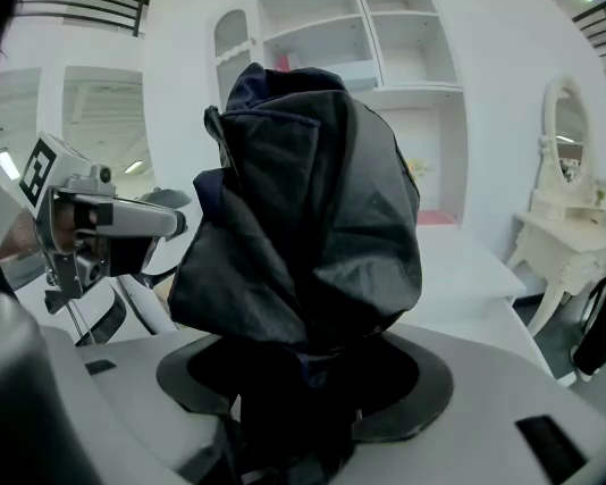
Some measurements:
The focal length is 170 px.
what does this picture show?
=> a wide-angle view of a dark piece of fabric held up by a gripper in a white room with shelves and a vanity table.
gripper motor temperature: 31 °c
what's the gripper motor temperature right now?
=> the gripper motor is at 31 °c.
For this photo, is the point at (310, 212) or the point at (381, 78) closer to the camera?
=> the point at (310, 212)
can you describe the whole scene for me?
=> a bundle of dark fabric is held up in front of the camera by a dark gripper, blocking much of the view. behind it is a bright white room with built-in shelves and a white vanity table with an oval mirror on the right. on the left there's another gripper-like device with a black and white square marker on it.
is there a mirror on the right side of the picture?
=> yes, an oval one
